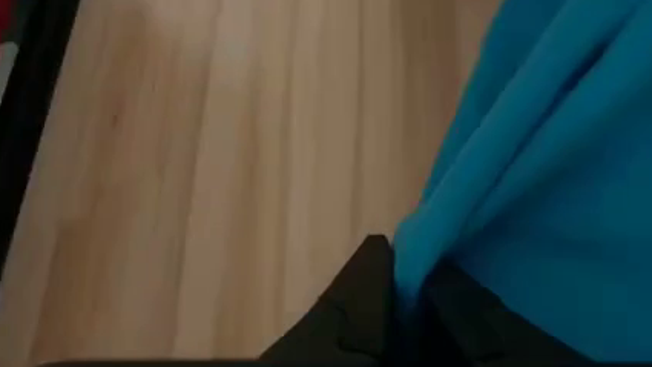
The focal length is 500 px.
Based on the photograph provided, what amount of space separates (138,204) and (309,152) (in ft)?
0.35

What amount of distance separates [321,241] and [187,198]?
0.09 meters

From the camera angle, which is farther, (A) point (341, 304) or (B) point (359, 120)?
(B) point (359, 120)

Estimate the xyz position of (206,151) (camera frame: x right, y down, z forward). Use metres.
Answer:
(-0.066, -0.018, 0.279)

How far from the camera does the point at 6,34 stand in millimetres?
355

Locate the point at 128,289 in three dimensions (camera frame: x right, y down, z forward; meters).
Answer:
(-0.103, 0.055, 0.267)

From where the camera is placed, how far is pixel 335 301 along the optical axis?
0.07 m

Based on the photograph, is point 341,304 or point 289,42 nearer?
point 341,304

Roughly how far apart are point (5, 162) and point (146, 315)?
16.3 cm

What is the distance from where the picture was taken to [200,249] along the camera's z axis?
257 millimetres

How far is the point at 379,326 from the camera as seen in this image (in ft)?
0.22

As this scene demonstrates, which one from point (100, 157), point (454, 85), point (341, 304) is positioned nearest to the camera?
point (341, 304)

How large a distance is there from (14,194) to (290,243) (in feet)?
0.67

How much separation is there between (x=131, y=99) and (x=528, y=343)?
1.012ft

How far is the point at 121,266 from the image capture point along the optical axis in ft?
0.90

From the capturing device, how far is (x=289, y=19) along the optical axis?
289 mm

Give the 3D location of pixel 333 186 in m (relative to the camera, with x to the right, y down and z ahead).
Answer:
(0.004, 0.001, 0.237)

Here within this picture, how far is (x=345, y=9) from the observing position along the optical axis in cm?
27.3

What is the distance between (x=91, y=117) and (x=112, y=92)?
21 mm

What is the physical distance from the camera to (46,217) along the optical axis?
1.031ft

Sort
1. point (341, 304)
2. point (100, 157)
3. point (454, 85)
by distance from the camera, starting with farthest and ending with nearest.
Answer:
point (100, 157) > point (454, 85) > point (341, 304)

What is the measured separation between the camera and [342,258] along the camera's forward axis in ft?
0.73

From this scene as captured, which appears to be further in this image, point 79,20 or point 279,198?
point 79,20
